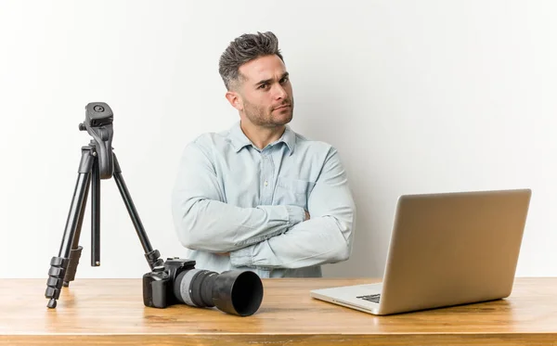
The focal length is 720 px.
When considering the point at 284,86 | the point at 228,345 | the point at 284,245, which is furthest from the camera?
the point at 284,86

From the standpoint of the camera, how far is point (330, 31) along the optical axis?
3.34m

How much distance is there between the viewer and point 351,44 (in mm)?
3354

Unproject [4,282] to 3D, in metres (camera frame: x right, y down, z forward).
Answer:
(-0.77, 0.31, 2.02)

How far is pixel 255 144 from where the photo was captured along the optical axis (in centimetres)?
303

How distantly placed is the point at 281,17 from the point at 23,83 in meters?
1.22

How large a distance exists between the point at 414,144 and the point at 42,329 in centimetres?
228

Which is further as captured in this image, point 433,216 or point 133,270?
point 133,270

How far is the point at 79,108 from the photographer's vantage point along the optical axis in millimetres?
3303

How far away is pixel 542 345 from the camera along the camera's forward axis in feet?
4.53

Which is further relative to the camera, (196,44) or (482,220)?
(196,44)

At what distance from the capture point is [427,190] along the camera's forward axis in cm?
338

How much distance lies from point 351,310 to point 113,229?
198 centimetres

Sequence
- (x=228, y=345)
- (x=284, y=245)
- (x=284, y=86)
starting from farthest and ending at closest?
(x=284, y=86) → (x=284, y=245) → (x=228, y=345)

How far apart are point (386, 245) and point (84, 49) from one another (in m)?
1.68

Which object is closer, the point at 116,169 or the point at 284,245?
the point at 116,169

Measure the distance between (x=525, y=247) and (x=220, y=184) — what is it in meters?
1.55

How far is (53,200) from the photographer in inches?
131

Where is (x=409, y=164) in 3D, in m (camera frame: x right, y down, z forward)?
(0.62, -0.04, 3.38)

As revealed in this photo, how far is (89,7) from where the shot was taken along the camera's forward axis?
328cm

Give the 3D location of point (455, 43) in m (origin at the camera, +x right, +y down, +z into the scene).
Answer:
(0.82, -0.60, 3.34)

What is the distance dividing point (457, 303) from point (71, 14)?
2358 millimetres

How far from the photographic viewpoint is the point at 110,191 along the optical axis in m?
3.33
